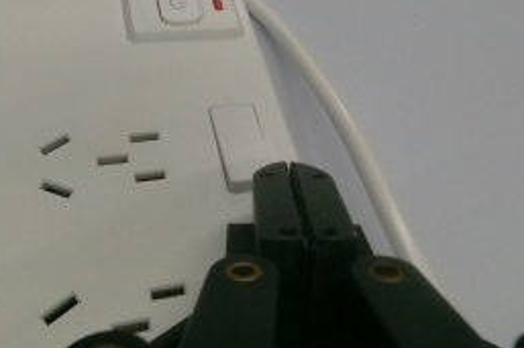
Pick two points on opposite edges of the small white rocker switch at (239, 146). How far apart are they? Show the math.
Actual span ~ 1.3 cm
Edges: (220, 151), (264, 140)
Apparent span = sqrt((264 - 220)**2 + (151 - 140)**2) = 45 px
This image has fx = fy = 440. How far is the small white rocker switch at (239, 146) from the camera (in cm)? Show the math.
Depth = focal length * actual span / apparent span = 440 * 1.3 / 45 = 12.7 cm
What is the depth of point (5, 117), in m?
0.119
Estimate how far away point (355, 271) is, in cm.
7.2
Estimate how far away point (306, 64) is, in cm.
16.3
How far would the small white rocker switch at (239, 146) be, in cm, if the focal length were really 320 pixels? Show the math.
Depth = focal length * actual span / apparent span = 320 * 1.3 / 45 = 9.2 cm
